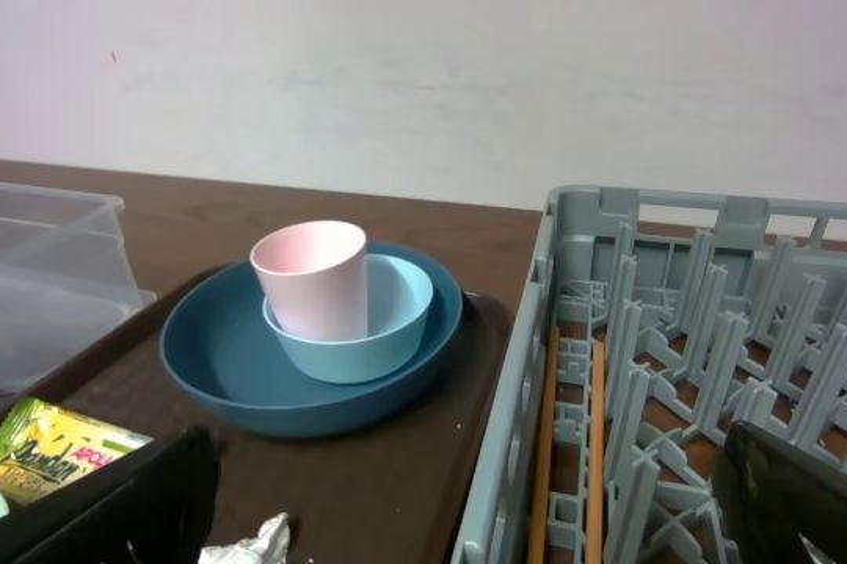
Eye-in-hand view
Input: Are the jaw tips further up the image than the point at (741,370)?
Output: No.
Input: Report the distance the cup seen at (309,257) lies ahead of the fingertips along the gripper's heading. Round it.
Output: The cup seen at (309,257): 0.26 m.
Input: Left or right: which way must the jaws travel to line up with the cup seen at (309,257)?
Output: Left, as far as I can tell.
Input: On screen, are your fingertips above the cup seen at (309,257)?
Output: No.
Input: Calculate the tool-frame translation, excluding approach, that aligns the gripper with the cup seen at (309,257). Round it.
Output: It's 0.11 m left and 0.06 m down in the gripper's frame.
